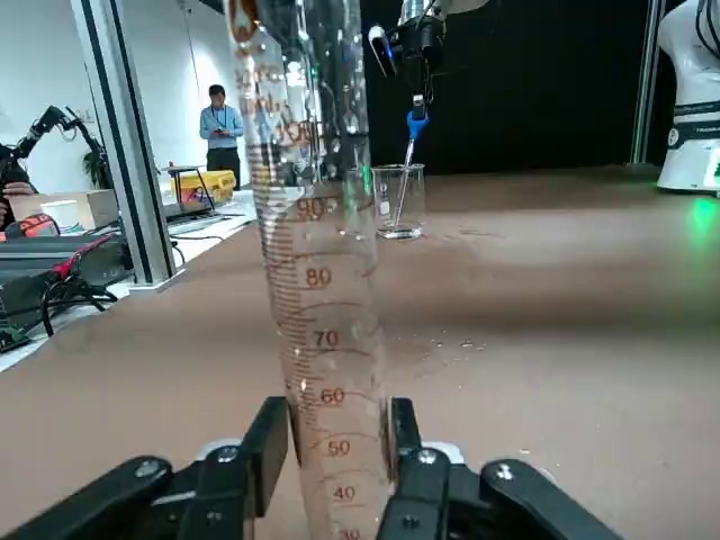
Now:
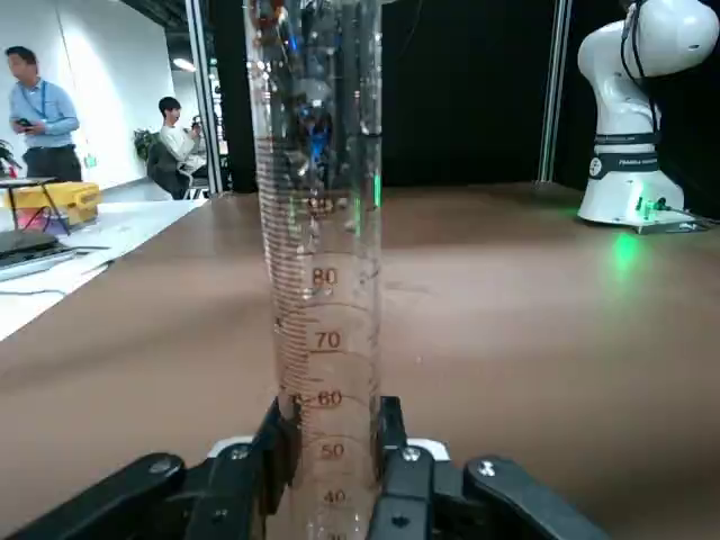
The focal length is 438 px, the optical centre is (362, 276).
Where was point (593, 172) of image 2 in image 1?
[671, 142]
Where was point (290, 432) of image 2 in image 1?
on the gripper
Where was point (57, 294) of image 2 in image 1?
[217, 238]
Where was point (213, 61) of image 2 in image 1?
hidden
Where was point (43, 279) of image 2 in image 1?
[204, 232]
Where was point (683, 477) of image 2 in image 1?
[655, 319]
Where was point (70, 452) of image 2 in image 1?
[247, 300]
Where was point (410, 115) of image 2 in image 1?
[498, 105]
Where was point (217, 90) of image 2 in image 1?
hidden
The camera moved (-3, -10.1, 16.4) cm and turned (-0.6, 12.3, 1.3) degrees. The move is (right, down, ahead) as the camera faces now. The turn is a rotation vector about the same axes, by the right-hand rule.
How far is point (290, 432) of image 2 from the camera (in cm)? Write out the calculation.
Match in image 1: it moves with the camera, so can't triangulate
Depth by eye ≈ 12.6 cm
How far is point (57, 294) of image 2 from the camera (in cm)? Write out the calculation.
Match in image 1: (217, 238)
Lens distortion: small
Corrected for the turn = (217, 238) rotated by (0.6, -12.3, -1.3) degrees = (102, 234)
Shift in y = 234 - 294 = -60 px
Pixels from centre = 234 - 276 = -42 px
Depth = (focal length · move down - pixels from centre · move ahead) / shift = (438 · (-10.1) - (-42) · 16.4) / (-60) = (-4423.8 - (-688.8)) / (-60) = -3735 / (-60) = 62.2 cm
